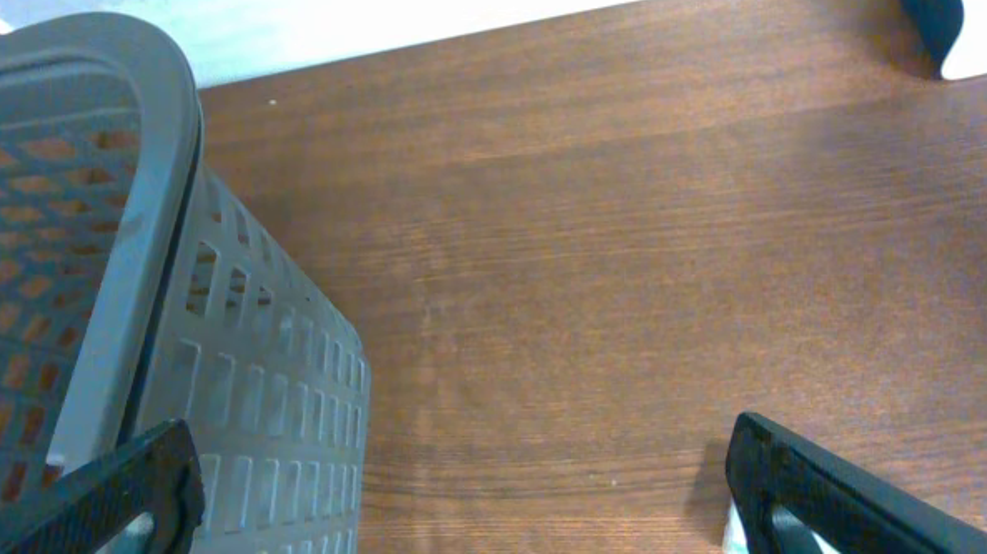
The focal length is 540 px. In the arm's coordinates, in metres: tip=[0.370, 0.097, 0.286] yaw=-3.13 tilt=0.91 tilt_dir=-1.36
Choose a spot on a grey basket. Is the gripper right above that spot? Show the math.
Grey basket: pixel (128, 313)
Where the gripper would land: (572, 487)
Gap right in the picture: about -0.095 m
Gap up in the picture: about 0.035 m
Picture right, in the arm's axes = (cos(yaw), sin(yaw)) = (cos(-3.13), sin(-3.13)) = (-1.000, -0.012)
Picture up, in the arm's axes = (-sin(yaw), cos(yaw)) = (0.012, -1.000)
Move = gap right * picture right + gap up * picture up = -0.095 * (-1.000, -0.012) + 0.035 * (0.012, -1.000) = (0.095, -0.034) m
Target = tip + move = (0.370, 0.097) + (0.095, -0.034) = (0.465, 0.063) m
Distance to move = sqrt(0.095^2 + (-0.034)^2) = 0.101 m
Lined up (within 0.02 m)? 0.101 >= 0.02, so no
